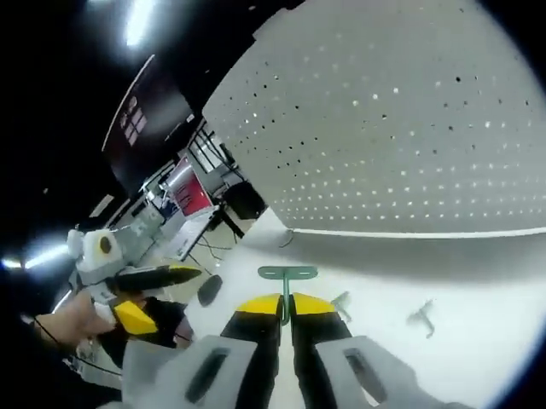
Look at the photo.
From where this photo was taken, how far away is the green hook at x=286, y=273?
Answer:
0.124 m
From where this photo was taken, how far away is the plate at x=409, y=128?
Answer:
0.148 m
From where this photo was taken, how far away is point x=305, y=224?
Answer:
0.410 m
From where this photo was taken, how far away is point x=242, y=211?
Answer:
2.685 m
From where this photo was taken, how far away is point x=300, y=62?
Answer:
0.162 m
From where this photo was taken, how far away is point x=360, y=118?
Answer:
0.179 m
